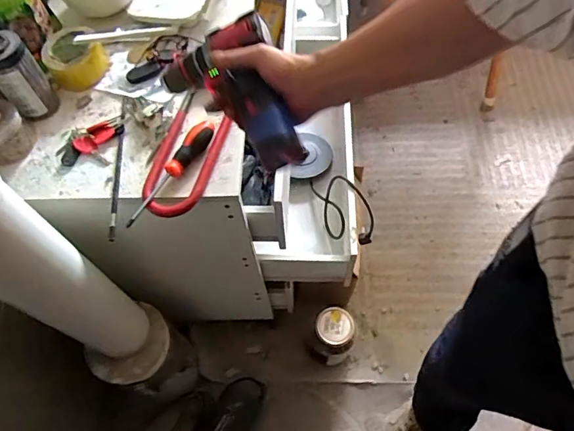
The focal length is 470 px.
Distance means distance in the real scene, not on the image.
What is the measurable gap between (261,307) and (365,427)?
40.2 cm

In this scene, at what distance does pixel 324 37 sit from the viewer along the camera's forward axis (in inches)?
48.87

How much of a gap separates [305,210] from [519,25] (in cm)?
80.6

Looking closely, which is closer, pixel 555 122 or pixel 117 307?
pixel 117 307

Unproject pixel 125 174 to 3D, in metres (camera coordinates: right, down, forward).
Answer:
(-0.241, -0.061, 0.706)

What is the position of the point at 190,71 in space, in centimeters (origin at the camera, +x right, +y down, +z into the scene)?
(-12.8, -18.9, 62.4)

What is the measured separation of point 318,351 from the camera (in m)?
1.199

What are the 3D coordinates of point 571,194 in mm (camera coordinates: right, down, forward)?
(229, -17, 383)

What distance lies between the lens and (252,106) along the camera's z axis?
1.728 ft

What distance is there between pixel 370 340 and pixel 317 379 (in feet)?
0.580

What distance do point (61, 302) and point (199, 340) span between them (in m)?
0.562

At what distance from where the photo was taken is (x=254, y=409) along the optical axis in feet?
3.875

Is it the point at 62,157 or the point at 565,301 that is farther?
the point at 62,157

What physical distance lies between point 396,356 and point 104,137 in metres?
0.923

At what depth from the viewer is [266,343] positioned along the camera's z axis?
129.5cm

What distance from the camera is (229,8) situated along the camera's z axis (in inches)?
35.21

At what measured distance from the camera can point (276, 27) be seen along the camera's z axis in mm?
1085

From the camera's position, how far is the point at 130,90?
789 millimetres

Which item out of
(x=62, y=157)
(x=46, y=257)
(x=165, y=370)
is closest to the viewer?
(x=46, y=257)

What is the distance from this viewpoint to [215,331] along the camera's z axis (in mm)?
1258

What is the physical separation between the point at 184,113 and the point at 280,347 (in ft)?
2.536

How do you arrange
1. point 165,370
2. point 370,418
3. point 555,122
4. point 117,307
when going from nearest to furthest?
point 117,307
point 165,370
point 370,418
point 555,122

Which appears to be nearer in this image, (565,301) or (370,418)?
(565,301)
